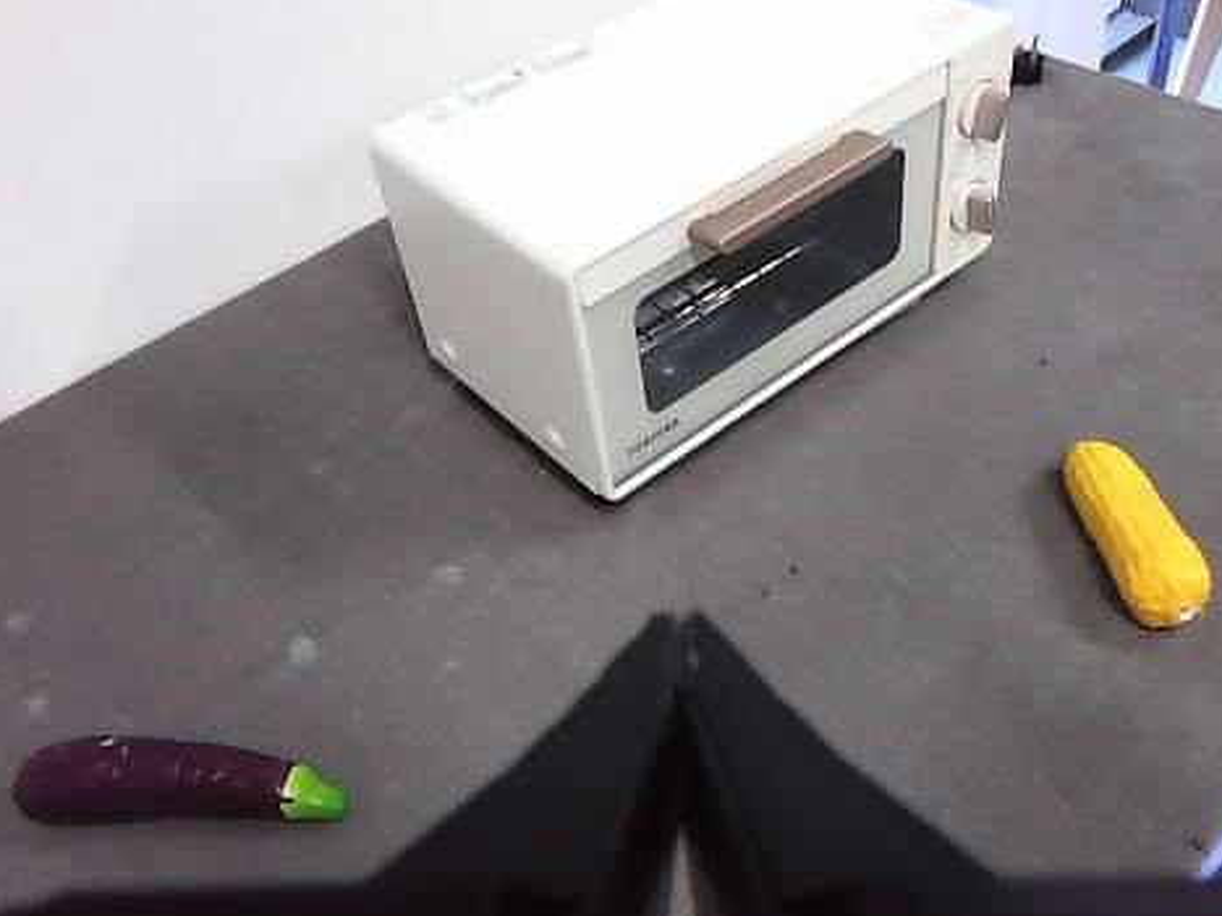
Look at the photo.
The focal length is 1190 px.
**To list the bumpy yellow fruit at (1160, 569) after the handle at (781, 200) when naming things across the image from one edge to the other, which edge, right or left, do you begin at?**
left

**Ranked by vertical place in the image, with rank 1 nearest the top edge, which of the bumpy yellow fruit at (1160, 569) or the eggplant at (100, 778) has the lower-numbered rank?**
the bumpy yellow fruit

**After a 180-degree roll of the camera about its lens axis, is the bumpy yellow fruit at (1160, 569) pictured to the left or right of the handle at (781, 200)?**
left

